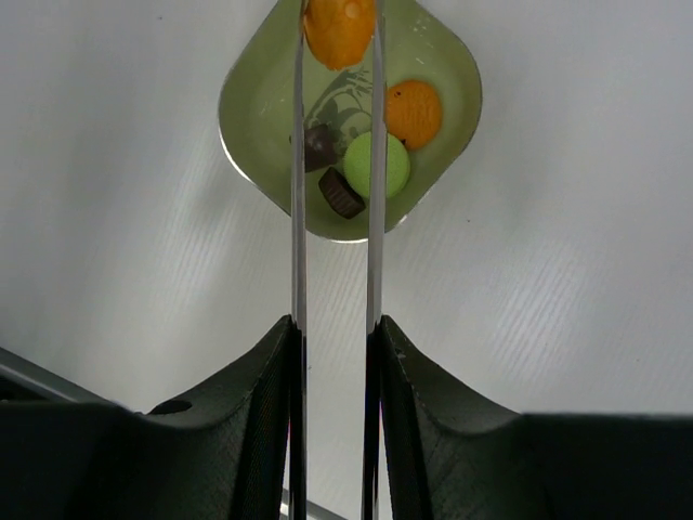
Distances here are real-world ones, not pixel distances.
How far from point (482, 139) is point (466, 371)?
0.518 feet

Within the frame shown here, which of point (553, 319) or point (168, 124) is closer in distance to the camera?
point (553, 319)

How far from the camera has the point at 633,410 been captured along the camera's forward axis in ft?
0.933

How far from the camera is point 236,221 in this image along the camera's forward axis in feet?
1.009

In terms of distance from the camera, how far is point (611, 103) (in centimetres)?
25.9

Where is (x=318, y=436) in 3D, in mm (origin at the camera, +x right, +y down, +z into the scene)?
(-21, 132, 324)

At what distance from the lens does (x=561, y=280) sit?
27.9 centimetres

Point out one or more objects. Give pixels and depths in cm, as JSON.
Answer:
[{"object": "light green plate", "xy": [244, 98], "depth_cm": 27.2}]

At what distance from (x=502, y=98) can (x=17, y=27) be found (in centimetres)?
35.2

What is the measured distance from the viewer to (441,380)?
9.2 cm

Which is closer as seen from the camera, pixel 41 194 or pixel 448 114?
pixel 448 114

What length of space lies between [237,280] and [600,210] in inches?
9.90

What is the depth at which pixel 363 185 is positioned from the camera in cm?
27.5

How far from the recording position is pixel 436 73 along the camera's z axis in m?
0.261

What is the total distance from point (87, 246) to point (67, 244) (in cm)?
1.7

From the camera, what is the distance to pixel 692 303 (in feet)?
0.881

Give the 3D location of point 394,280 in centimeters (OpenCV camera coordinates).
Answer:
(3.4, 1.1, 29.6)
